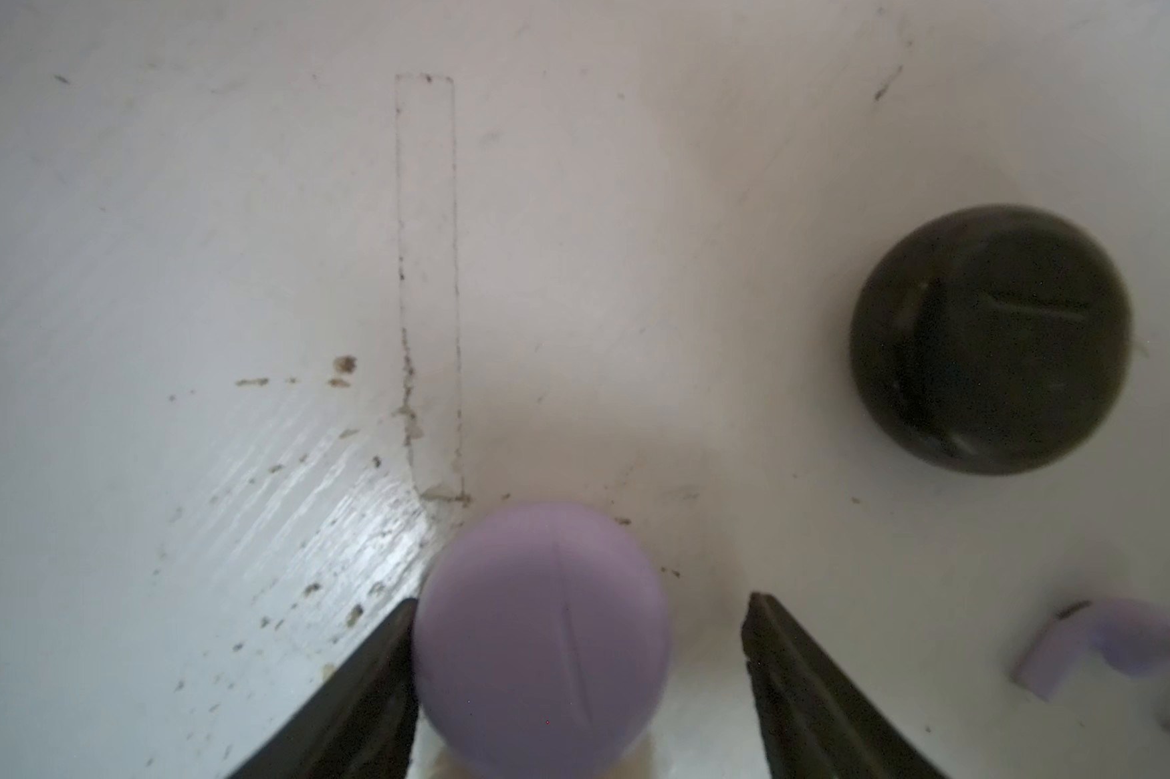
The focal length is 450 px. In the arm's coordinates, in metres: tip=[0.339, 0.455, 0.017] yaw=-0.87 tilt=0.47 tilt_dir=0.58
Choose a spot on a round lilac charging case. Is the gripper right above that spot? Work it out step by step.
Round lilac charging case: pixel (545, 636)
Where the gripper would land: (583, 622)
Error right in the picture ~ -0.008 m
Error up in the picture ~ 0.005 m (measured parallel to the ground, though from here the point appears below the landing spot)
Picture right, in the arm's axes = (cos(yaw), sin(yaw)) = (cos(-0.87), sin(-0.87)) = (0.645, -0.764)
Picture up, in the arm's axes = (-sin(yaw), cos(yaw)) = (0.764, 0.645)
Move = error right * picture right + error up * picture up = -0.008 * (0.645, -0.764) + 0.005 * (0.764, 0.645) = (-0.001, 0.009) m
Target = tip + move = (0.339, 0.455) + (-0.001, 0.009) = (0.338, 0.464) m
Length of the move = sqrt((-0.001)**2 + 0.009**2) = 0.009 m
Lined up (within 0.02 m)? 0.009 < 0.02, so yes
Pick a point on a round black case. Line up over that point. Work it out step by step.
Round black case: pixel (989, 337)
Where the gripper would land: (583, 622)
Error right in the picture ~ 0.074 m
Error up in the picture ~ 0.055 m
Picture right, in the arm's axes = (cos(yaw), sin(yaw)) = (cos(-0.87), sin(-0.87)) = (0.645, -0.764)
Picture up, in the arm's axes = (-sin(yaw), cos(yaw)) = (0.764, 0.645)
Move = error right * picture right + error up * picture up = 0.074 * (0.645, -0.764) + 0.055 * (0.764, 0.645) = (0.090, -0.021) m
Target = tip + move = (0.339, 0.455) + (0.090, -0.021) = (0.429, 0.434) m
Length of the move = sqrt(0.090**2 + (-0.021)**2) = 0.092 m
Lined up already (within 0.02 m)? 0.092 >= 0.02, so no
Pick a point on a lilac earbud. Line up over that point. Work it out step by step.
Lilac earbud: pixel (1096, 643)
Where the gripper would land: (583, 622)
Error right in the picture ~ 0.116 m
Error up in the picture ~ -0.009 m
Picture right, in the arm's axes = (cos(yaw), sin(yaw)) = (cos(-0.87), sin(-0.87)) = (0.645, -0.764)
Picture up, in the arm's axes = (-sin(yaw), cos(yaw)) = (0.764, 0.645)
Move = error right * picture right + error up * picture up = 0.116 * (0.645, -0.764) + (-0.009) * (0.764, 0.645) = (0.068, -0.094) m
Target = tip + move = (0.339, 0.455) + (0.068, -0.094) = (0.407, 0.361) m
Length of the move = sqrt(0.068**2 + (-0.094)**2) = 0.116 m
Lined up already (within 0.02 m)? 0.116 >= 0.02, so no
